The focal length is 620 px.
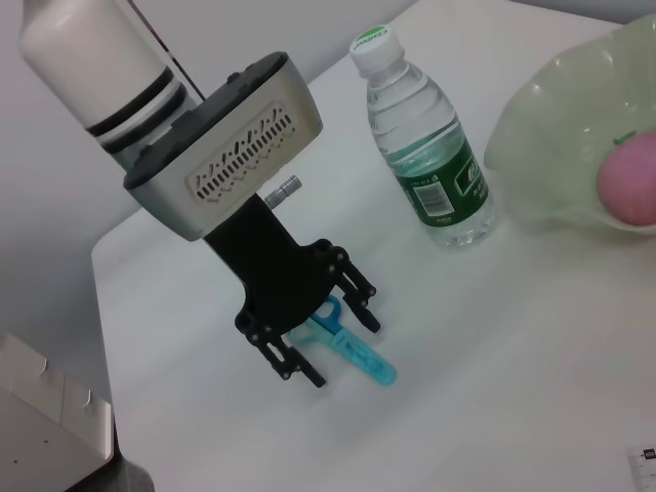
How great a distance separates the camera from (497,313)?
42.8cm

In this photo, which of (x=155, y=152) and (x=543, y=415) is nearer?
(x=155, y=152)

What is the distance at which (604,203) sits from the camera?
41.5 cm

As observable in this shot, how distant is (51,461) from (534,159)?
1581 mm

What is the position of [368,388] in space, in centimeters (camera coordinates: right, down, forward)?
(2.4, 10.0, 43.9)

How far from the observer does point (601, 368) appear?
0.365 m

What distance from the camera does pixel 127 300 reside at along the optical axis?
0.687 metres

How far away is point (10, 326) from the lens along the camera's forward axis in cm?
84.9

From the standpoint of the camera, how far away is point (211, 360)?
1.788 ft

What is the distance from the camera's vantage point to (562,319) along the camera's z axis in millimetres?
401

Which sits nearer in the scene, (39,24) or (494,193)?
(39,24)

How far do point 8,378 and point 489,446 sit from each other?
1441 millimetres

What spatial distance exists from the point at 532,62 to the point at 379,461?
16.71 inches

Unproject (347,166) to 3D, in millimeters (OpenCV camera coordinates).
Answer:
(14, -86, 654)

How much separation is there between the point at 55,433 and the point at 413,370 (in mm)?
1432

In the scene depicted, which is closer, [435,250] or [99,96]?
[99,96]

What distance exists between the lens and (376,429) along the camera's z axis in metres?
0.412
